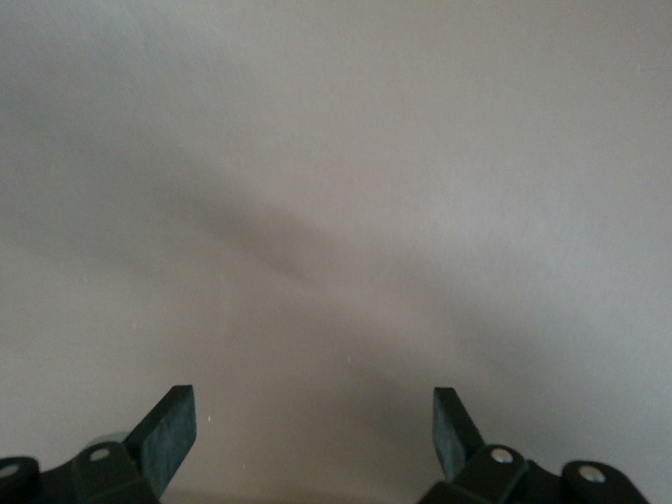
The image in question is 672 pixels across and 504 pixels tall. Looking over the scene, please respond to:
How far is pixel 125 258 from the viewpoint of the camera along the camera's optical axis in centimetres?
25.7

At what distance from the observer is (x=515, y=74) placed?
23.7cm

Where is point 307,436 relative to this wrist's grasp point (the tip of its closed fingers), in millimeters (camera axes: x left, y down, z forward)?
(13, 69, 131)

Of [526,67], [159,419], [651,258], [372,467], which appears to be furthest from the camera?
[372,467]

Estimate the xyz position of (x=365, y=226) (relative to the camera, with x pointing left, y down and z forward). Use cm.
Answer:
(-1.7, -1.9, 25.7)

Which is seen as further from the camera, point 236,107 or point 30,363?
point 30,363

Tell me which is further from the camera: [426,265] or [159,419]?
[426,265]

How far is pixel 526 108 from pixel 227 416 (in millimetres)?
283

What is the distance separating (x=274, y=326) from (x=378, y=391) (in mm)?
87

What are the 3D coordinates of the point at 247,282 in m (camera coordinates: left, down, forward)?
(0.060, 0.017, 0.264)

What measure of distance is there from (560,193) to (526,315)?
0.274 ft

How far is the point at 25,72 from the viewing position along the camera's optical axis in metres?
0.228

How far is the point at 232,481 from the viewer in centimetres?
30.3

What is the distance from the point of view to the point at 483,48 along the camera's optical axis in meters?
0.233

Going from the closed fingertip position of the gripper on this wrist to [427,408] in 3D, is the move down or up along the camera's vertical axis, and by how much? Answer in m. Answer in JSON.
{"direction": "down", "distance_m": 0.048}

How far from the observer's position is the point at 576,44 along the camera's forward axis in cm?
23.4

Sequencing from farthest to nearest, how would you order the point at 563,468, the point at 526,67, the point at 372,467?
1. the point at 372,467
2. the point at 526,67
3. the point at 563,468

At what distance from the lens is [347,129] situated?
241 mm

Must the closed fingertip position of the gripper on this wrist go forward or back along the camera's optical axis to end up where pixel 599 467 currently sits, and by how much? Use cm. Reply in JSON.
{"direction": "back", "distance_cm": 6.7}

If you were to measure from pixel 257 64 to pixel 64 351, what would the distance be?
0.740 ft

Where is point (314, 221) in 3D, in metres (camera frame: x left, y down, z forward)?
(0.016, -0.022, 0.255)

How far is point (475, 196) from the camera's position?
0.255m

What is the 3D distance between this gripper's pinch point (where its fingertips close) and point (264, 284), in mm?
116

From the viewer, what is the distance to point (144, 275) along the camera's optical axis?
0.260 metres

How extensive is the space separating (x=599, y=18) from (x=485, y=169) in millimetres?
103

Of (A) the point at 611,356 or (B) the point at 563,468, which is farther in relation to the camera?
(A) the point at 611,356

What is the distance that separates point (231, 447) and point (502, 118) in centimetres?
28.9
